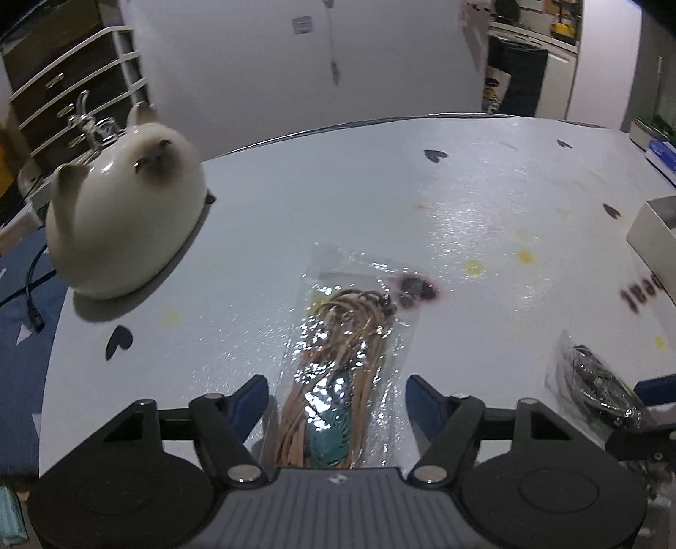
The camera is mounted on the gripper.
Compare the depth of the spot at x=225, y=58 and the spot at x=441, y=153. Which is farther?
the spot at x=225, y=58
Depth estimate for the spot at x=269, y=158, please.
0.329 meters
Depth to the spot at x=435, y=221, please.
0.243 meters
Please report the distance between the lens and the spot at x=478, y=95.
0.917 meters
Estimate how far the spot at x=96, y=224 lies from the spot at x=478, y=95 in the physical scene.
1.283 meters
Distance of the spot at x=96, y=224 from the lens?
0.168 meters
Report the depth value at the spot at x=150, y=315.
0.210 meters
